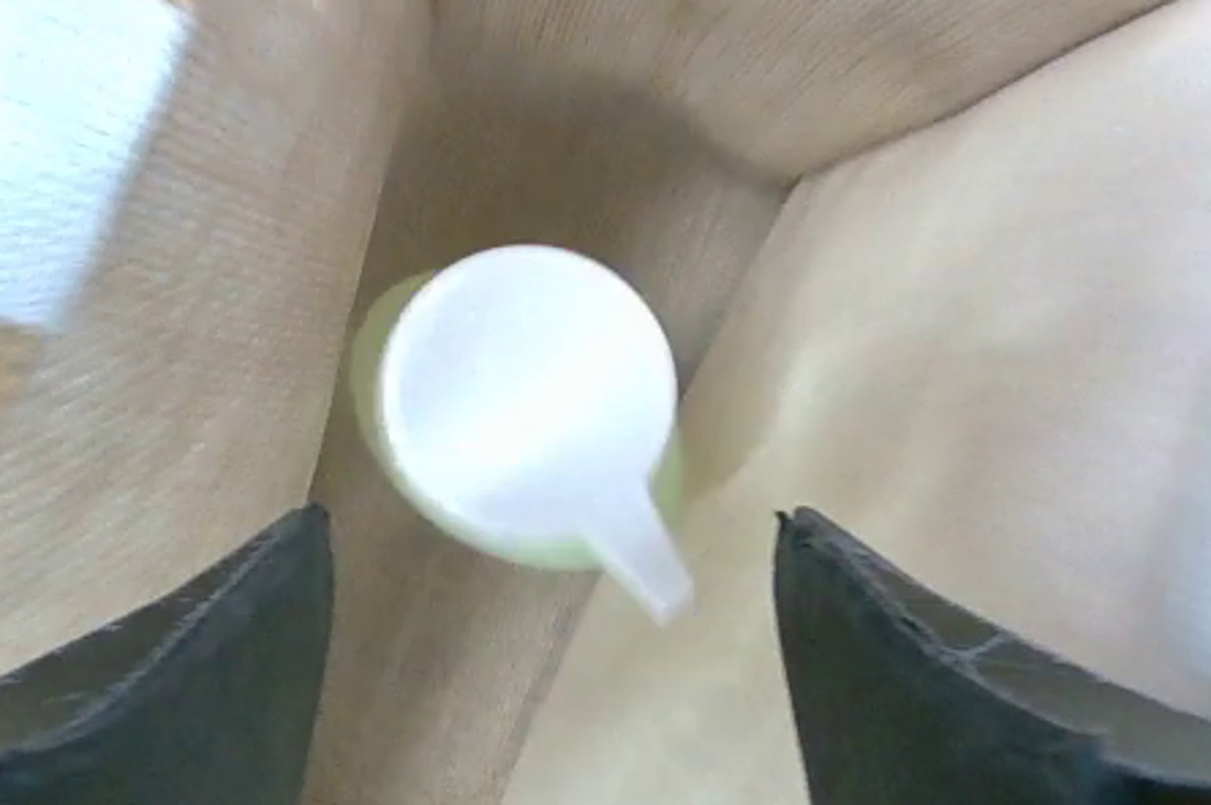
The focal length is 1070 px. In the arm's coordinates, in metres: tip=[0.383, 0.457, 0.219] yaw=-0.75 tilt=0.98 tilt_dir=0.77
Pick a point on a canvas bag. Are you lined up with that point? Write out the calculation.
Canvas bag: at (483, 1)
Where the gripper would land if it went straight down: (538, 540)
Error right in the image ~ -0.009 m
Error up in the image ~ 0.133 m
Image right, in the arm's axes = (cos(yaw), sin(yaw)) = (cos(-0.75), sin(-0.75)) = (0.732, -0.682)
Image up, in the arm's axes = (-sin(yaw), cos(yaw)) = (0.682, 0.732)
Move = error right * image right + error up * image up = -0.009 * (0.732, -0.682) + 0.133 * (0.682, 0.732) = (0.084, 0.103) m
Target = tip + move = (0.383, 0.457) + (0.084, 0.103) = (0.467, 0.560) m
Distance to move = sqrt(0.084**2 + 0.103**2) = 0.133 m
Lined up (within 0.02 m)? 0.133 >= 0.02, so no
